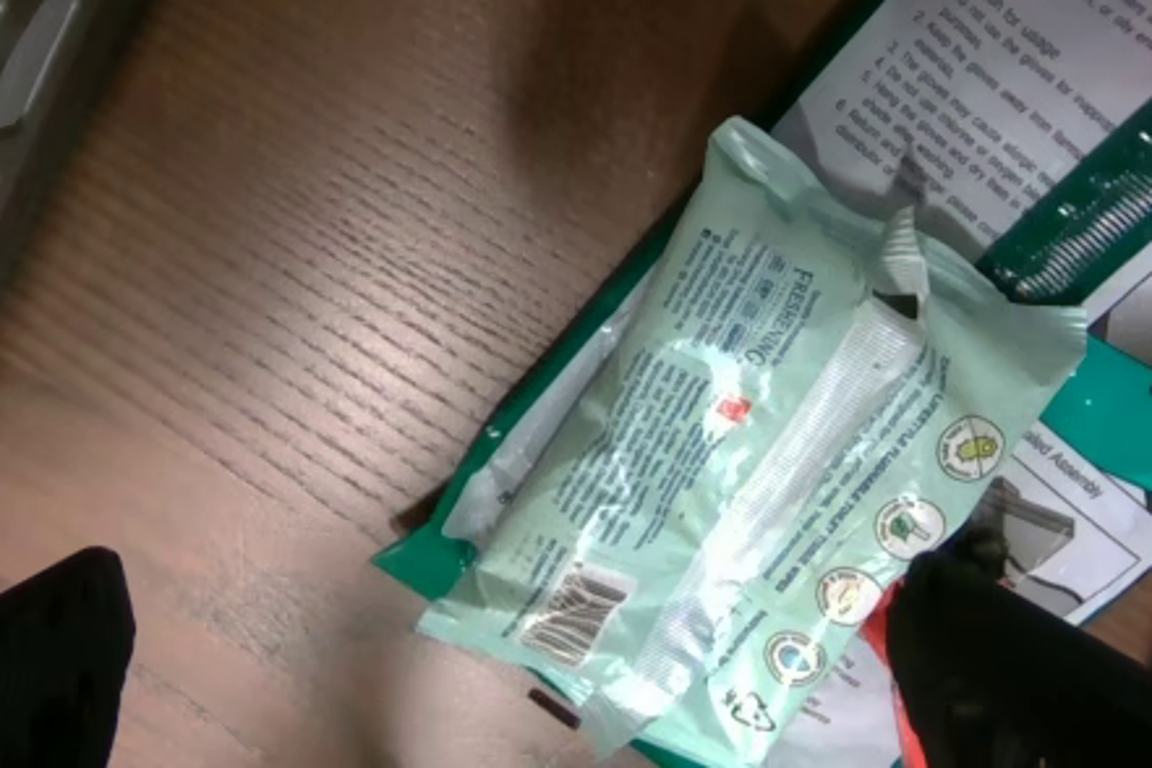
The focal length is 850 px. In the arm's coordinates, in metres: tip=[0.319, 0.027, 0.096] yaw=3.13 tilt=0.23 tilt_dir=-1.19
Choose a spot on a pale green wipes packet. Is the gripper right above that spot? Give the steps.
Pale green wipes packet: at (800, 414)
Spot straight below the gripper: (540, 330)
Offset right in the picture: about 0.051 m
Offset up in the picture: about -0.004 m
Picture right, in the arm's axes = (cos(yaw), sin(yaw)) = (cos(3.13), sin(3.13)) = (-1.000, 0.012)
Picture up, in the arm's axes = (-sin(yaw), cos(yaw)) = (-0.012, -1.000)
Move = offset right * picture right + offset up * picture up = 0.051 * (-1.000, 0.012) + (-0.004) * (-0.012, -1.000) = (-0.051, 0.005) m
Goal = tip + move = (0.319, 0.027) + (-0.051, 0.005) = (0.268, 0.032) m
Distance to move = sqrt((-0.051)^2 + 0.005^2) = 0.051 m
Lined up (within 0.02 m)? 0.051 >= 0.02, so no
